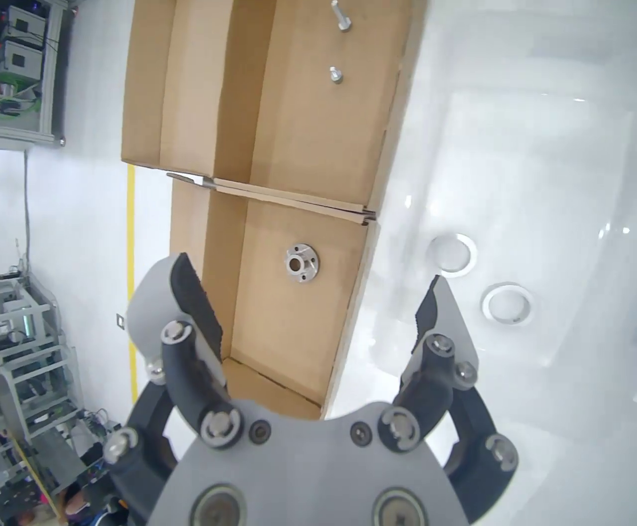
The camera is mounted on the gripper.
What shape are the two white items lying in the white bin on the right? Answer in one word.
Round

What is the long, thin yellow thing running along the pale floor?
It is a yellow line marked on the floor.

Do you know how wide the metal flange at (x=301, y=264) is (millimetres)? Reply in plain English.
Somewhere near 47 millimetres.

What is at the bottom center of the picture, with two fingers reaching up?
It is a gray and black robot gripper.

